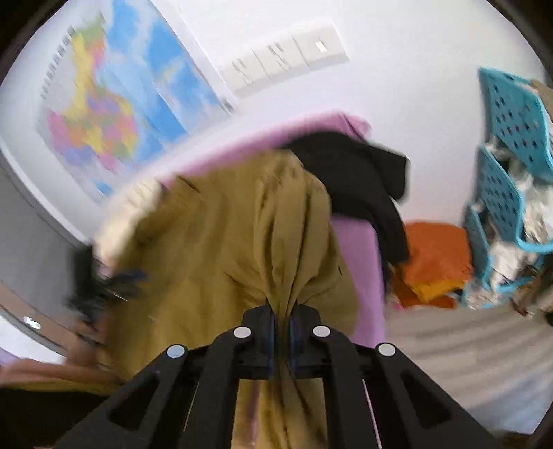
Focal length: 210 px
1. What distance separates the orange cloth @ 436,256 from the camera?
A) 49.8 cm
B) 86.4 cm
A
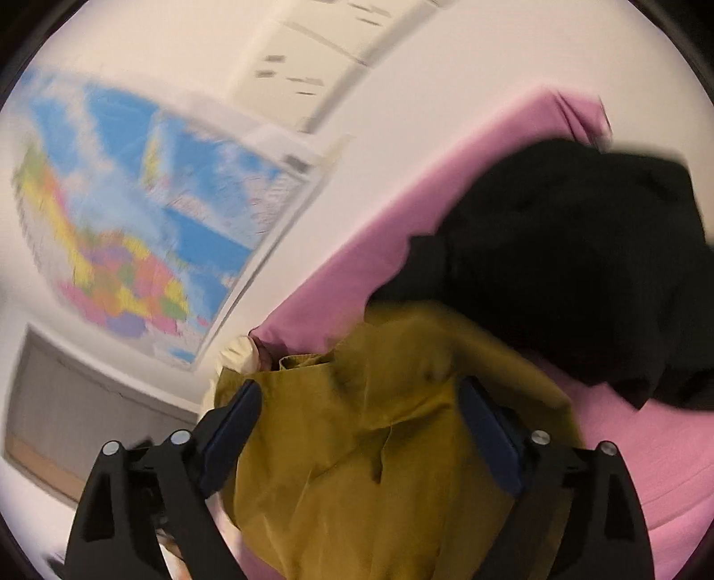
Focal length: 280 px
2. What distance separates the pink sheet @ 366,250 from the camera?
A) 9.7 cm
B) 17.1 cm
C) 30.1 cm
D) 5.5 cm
C
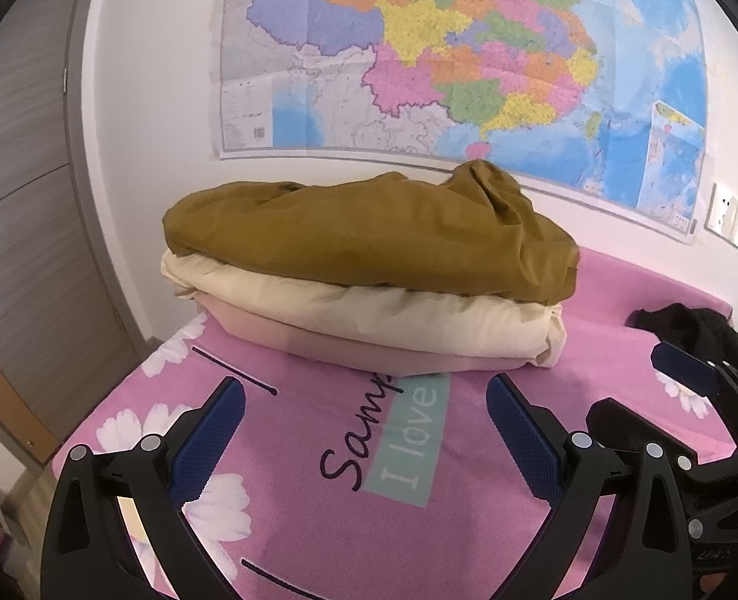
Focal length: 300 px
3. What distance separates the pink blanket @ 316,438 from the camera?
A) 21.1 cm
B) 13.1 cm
A
